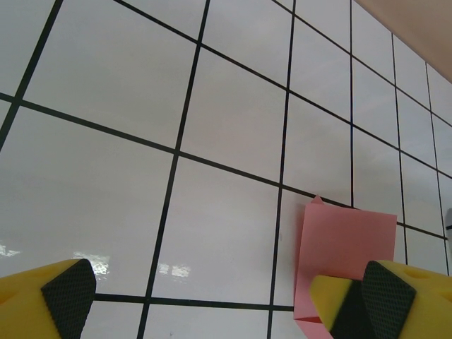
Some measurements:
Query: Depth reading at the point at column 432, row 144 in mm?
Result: 423 mm
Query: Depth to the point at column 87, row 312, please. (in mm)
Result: 91 mm
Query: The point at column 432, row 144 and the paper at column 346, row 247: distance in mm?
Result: 299 mm
